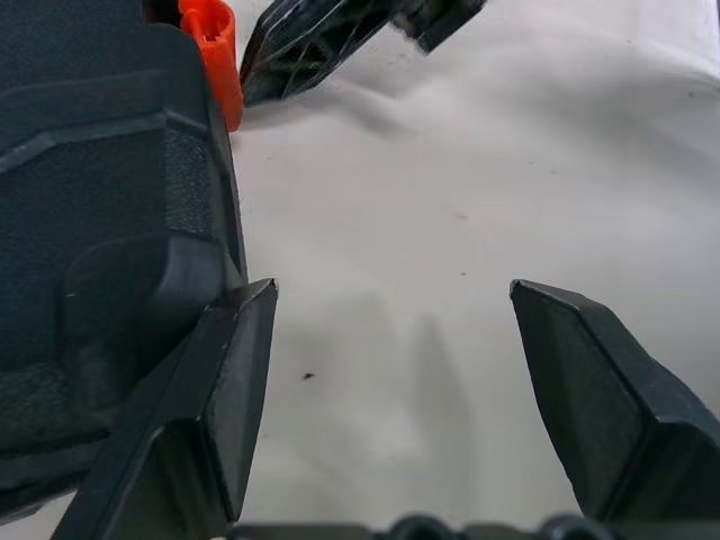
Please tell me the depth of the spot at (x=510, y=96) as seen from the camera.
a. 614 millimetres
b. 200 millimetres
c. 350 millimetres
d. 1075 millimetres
b

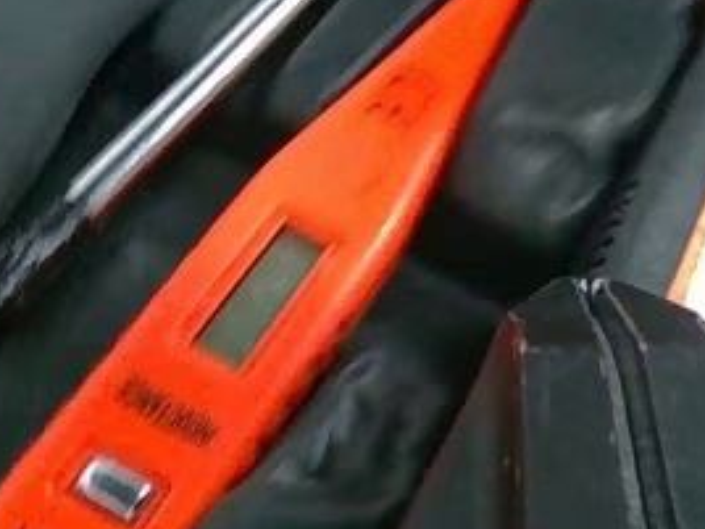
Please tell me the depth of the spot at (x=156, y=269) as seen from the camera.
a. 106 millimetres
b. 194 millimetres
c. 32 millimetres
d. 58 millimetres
a

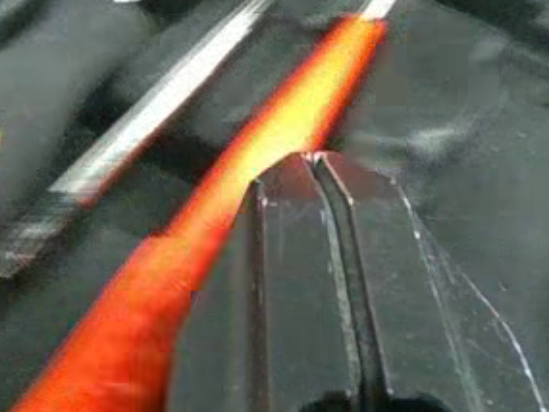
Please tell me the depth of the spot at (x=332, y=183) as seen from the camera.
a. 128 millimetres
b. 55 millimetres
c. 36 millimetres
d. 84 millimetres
d

